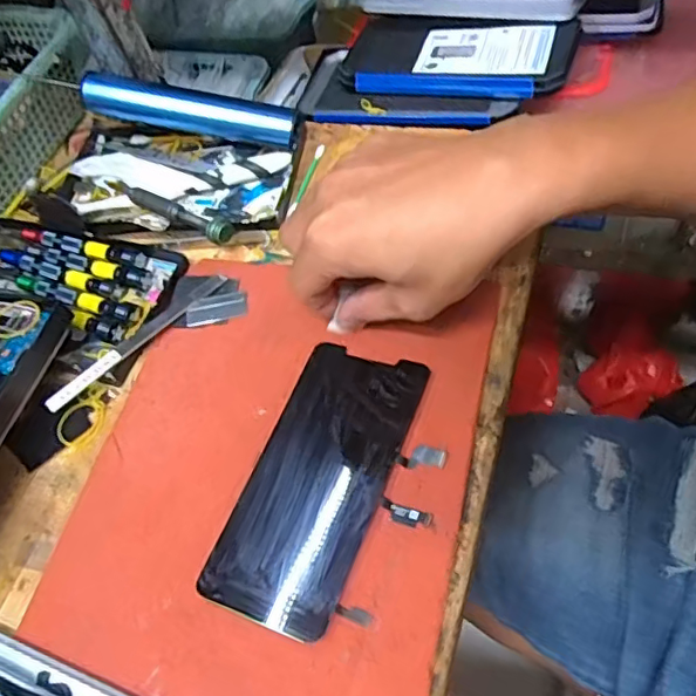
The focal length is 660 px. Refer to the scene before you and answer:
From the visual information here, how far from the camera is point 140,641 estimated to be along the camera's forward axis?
12.04 inches

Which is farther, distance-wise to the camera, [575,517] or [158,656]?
[575,517]

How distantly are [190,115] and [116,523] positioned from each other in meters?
0.284

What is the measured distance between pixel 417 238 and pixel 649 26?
35.4 centimetres

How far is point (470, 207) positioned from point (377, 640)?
19.4 cm

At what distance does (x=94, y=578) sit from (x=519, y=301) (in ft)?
0.891

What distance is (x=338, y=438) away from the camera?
13.53 inches

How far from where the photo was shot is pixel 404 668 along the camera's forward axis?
28.0 centimetres

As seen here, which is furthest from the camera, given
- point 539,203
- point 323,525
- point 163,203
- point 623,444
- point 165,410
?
point 623,444

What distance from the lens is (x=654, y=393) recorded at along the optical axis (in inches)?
35.38

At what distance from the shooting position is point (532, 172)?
0.918ft

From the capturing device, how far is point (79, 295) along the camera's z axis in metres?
0.426

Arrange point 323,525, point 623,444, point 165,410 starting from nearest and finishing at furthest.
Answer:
point 323,525
point 165,410
point 623,444

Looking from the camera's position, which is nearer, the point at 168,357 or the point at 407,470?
the point at 407,470

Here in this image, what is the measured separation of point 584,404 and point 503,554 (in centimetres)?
48.6

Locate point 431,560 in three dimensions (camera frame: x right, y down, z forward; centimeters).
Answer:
(3.9, 9.8, 30.3)

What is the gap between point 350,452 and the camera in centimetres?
33.7

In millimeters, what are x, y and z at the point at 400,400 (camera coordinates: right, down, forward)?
(28, 28, 348)

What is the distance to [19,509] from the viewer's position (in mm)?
362

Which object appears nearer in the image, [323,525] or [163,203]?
[323,525]

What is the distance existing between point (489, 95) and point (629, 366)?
521 mm

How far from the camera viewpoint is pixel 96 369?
0.385 metres

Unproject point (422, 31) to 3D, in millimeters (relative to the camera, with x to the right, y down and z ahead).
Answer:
(62, -264, 545)
